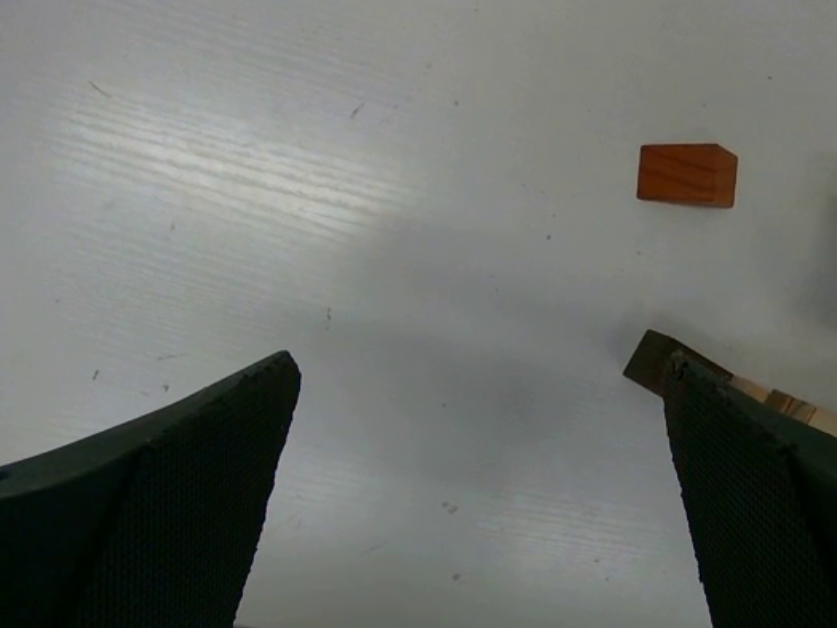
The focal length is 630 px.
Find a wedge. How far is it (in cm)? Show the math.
Pixel: (687, 174)
Endpoints: (639, 169), (735, 177)
Size in pixels = sqrt((735 - 639)^2 + (177 - 169)^2) = 96 px
Physical size: about 5.2 cm
Distance = focal length * physical size / size in pixels = 630 * 5.2 / 96 = 34.1 cm
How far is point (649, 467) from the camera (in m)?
0.358
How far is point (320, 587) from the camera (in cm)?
32.8
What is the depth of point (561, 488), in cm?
34.9
